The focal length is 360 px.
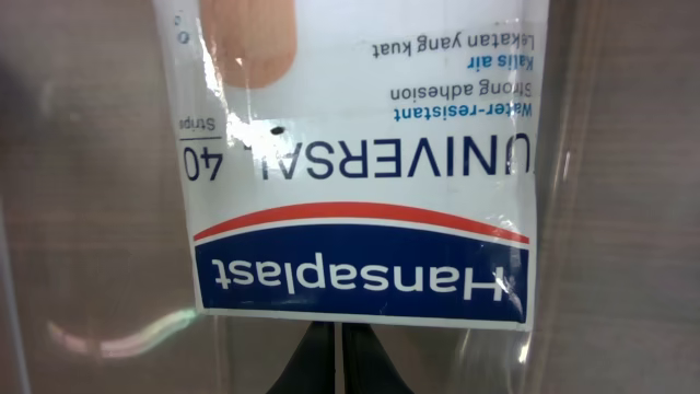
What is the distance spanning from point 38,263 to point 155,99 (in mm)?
85

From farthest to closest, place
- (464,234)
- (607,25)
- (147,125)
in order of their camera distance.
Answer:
(147,125)
(607,25)
(464,234)

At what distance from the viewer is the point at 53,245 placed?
139mm

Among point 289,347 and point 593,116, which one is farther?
point 289,347

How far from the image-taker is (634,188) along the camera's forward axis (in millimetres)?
110

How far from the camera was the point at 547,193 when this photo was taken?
0.113 meters

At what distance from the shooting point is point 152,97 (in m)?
0.123

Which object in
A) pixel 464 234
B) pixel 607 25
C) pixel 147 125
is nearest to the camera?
pixel 464 234

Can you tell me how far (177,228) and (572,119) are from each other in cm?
13.9

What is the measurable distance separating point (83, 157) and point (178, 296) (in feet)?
0.206

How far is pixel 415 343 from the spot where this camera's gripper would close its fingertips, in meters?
0.045

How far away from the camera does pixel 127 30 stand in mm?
120

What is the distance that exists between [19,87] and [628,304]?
227 mm

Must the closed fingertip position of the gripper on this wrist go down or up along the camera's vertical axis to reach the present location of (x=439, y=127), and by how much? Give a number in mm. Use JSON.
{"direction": "up", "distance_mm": 47}

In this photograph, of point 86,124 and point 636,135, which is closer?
point 636,135

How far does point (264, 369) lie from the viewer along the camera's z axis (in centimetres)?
13.7

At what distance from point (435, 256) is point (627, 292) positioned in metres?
0.089

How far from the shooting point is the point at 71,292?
14.2 centimetres

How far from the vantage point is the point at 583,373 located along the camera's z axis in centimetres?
12.2

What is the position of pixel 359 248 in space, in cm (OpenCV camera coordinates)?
(0.3, 1.1, 7.2)

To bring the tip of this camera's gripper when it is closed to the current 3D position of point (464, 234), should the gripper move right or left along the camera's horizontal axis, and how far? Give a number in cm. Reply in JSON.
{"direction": "right", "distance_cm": 2.3}

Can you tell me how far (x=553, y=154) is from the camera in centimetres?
11.1

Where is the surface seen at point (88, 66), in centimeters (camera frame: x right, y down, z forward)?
(-9.1, -4.6, 12.4)

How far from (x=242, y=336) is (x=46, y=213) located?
90 mm

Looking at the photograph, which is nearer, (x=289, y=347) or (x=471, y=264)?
(x=471, y=264)

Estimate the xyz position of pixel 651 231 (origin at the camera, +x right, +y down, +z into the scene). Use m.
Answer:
(0.097, 0.011, 0.111)

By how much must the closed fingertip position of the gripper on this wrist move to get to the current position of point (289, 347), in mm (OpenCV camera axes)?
(-21, 22, 39)
